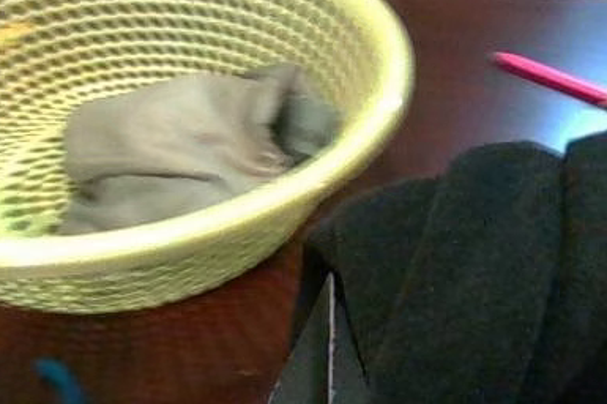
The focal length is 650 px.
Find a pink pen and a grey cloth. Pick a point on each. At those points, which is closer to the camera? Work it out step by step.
Pink pen: at (516, 65), depth ≈ 52.1 cm
Grey cloth: at (183, 144), depth ≈ 39.2 cm
Compare the depths: 39.2 < 52.1
Closer: grey cloth
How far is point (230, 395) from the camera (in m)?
0.297
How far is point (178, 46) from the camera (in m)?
0.462
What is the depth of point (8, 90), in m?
0.419
